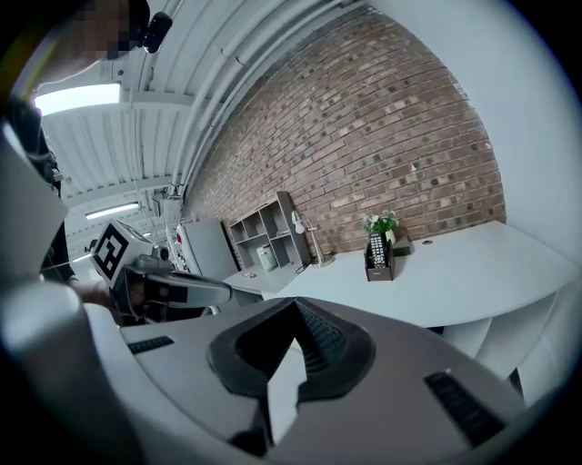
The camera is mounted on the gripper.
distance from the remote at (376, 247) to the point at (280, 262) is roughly 87 centimetres
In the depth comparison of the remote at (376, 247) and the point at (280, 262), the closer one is the remote at (376, 247).
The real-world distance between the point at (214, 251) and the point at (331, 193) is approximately 165 centimetres.
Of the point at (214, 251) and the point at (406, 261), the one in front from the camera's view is the point at (406, 261).
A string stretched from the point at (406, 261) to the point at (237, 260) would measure 198 centimetres.
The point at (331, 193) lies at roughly 90 centimetres from the camera.
